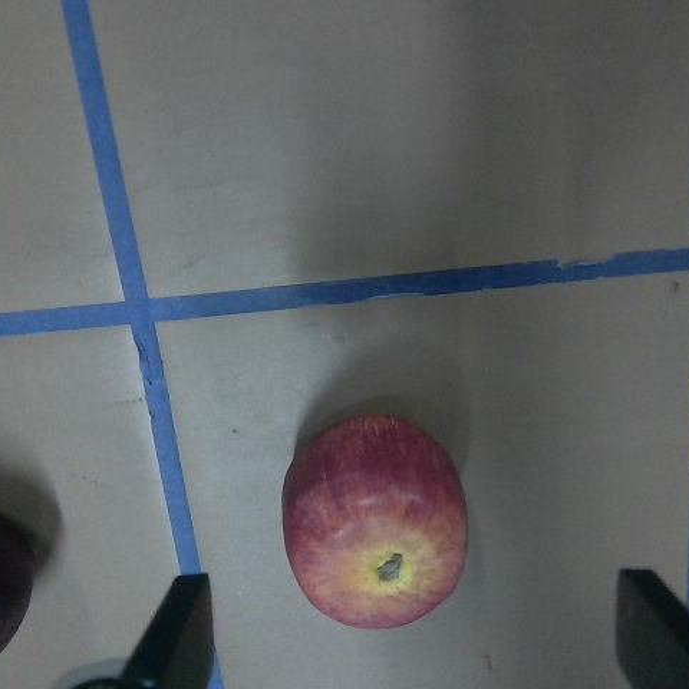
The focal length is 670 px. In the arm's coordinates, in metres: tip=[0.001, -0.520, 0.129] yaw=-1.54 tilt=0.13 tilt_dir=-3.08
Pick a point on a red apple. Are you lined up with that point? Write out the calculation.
Red apple: at (372, 498)
Going straight down, the gripper lands at: (390, 427)
Offset right in the picture ≈ -0.007 m
Offset up in the picture ≈ -0.015 m
Picture right, in the arm's axes = (cos(yaw), sin(yaw)) = (cos(-1.54), sin(-1.54)) = (0.031, -1.000)
Picture up, in the arm's axes = (-sin(yaw), cos(yaw)) = (1.000, 0.031)
Move = offset right · picture right + offset up · picture up = -0.007 · (0.031, -1.000) + (-0.015) · (1.000, 0.031) = (-0.015, 0.007) m
Target = tip + move = (0.001, -0.520) + (-0.015, 0.007) = (-0.014, -0.513) m
Length of the move = √((-0.015)² + 0.007²) = 0.017 m
Lined up (within 0.02 m)? 0.017 < 0.02, so yes
